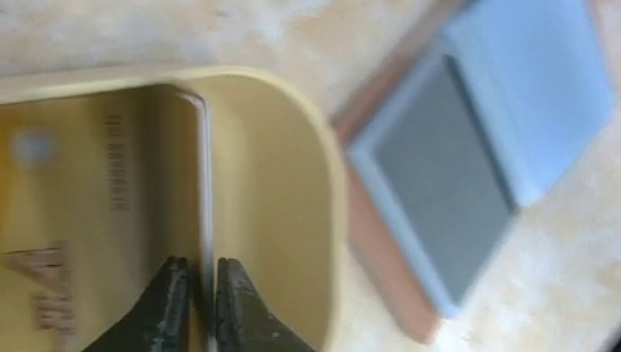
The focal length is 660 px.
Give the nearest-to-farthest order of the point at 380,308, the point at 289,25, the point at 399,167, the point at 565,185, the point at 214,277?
the point at 214,277, the point at 289,25, the point at 399,167, the point at 380,308, the point at 565,185

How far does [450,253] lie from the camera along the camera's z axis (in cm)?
26.6

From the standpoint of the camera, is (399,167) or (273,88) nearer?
(273,88)

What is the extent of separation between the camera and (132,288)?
0.595ft

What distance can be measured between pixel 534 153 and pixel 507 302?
74 mm

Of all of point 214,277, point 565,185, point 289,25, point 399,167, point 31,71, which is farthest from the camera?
point 565,185

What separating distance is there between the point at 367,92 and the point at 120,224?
0.340 ft

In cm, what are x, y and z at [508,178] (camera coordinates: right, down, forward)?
(7.9, 0.1, 28.6)

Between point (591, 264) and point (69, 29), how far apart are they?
29.9cm

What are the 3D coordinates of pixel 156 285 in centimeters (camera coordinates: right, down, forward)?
(-2.9, 2.1, 12.2)

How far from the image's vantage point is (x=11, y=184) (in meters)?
0.160

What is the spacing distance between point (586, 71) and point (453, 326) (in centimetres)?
12.3

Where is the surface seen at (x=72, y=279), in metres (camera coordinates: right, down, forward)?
(-0.065, 0.028, 0.173)

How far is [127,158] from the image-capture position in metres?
0.175

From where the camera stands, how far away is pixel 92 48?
0.170 m

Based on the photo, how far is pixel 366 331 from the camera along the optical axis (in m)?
0.263

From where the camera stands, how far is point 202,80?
0.159 meters

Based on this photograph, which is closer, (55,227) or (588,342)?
(55,227)

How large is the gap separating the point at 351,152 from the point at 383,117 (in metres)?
0.017

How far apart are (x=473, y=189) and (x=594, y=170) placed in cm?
11.2

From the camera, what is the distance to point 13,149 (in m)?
0.160

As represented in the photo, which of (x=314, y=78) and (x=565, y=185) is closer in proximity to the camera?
(x=314, y=78)

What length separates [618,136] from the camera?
360mm
